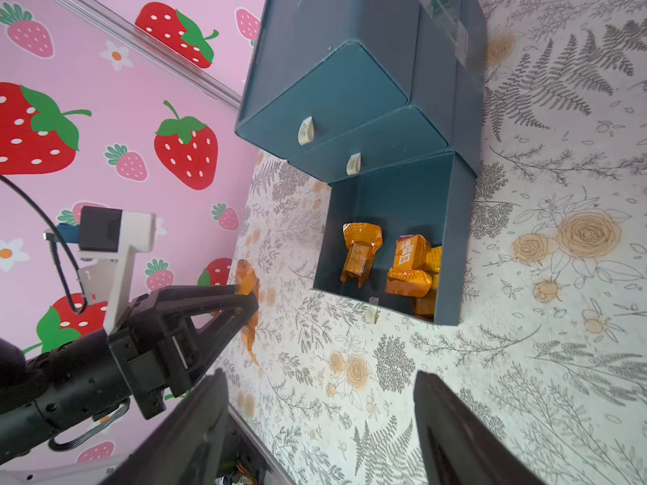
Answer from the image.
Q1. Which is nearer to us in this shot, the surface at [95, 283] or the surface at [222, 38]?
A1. the surface at [95, 283]

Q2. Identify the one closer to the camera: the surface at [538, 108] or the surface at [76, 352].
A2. the surface at [76, 352]

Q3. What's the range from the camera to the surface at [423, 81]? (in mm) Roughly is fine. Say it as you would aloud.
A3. two hundred thirty-one millimetres

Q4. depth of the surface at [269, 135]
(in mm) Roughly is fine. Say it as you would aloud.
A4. three hundred millimetres

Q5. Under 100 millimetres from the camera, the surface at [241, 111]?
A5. no

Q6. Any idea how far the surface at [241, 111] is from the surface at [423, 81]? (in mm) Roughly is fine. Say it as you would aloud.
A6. one hundred ninety millimetres

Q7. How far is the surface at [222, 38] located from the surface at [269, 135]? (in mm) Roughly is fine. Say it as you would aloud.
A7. five hundred seven millimetres

